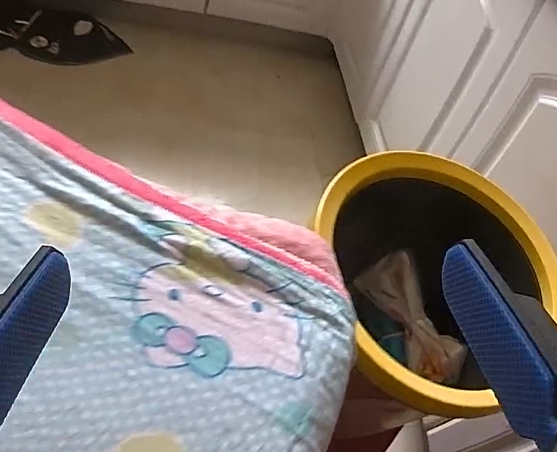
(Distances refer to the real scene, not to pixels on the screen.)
- the point at (531, 313)–the point at (190, 439) distance: 170 millimetres.
- the point at (102, 180)–the point at (508, 177) distance: 539 millimetres.
- the point at (43, 280)–the point at (466, 13) distance: 803 millimetres.
- estimated depth of the point at (115, 121): 1089 millimetres.
- shallower of the point at (190, 439) and the point at (43, 280): The point at (43, 280).
